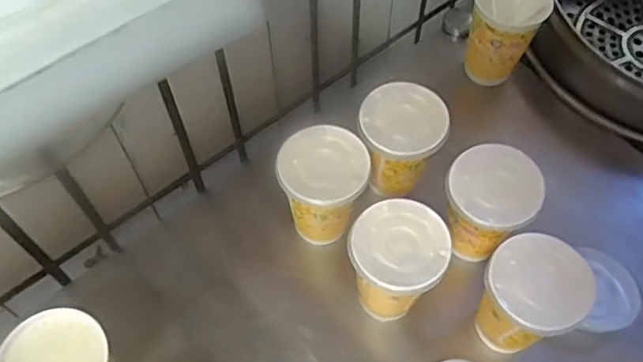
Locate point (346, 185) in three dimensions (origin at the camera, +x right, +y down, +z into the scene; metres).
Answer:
(0.020, 0.004, 0.496)

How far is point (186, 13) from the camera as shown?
0.595ft

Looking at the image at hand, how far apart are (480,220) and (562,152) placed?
230 millimetres

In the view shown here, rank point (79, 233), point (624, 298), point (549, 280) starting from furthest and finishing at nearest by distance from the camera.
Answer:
point (79, 233) → point (624, 298) → point (549, 280)

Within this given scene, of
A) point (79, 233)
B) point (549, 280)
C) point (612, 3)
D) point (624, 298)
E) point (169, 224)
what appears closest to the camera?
point (549, 280)

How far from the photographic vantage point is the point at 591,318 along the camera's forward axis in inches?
20.97

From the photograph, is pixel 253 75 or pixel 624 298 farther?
pixel 253 75

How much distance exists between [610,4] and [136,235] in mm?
655

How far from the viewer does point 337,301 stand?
585 millimetres

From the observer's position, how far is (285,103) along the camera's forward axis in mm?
703

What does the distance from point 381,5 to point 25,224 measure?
43.9 cm

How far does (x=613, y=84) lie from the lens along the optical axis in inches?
24.81

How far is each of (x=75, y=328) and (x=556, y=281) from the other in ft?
1.175

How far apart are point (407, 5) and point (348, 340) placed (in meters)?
0.411

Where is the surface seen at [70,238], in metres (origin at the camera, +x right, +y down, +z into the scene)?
(-0.252, 0.057, 0.607)

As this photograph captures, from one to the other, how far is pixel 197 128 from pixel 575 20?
1.645 ft

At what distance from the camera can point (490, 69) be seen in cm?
64.3

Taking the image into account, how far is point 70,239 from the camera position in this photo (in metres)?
0.608

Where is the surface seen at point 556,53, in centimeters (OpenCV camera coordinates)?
(25.5, -13.8, 65.6)

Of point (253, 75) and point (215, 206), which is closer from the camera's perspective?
point (253, 75)

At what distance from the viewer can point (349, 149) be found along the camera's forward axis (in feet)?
1.694

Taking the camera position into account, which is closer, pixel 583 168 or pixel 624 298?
pixel 624 298

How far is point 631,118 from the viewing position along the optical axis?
632 millimetres
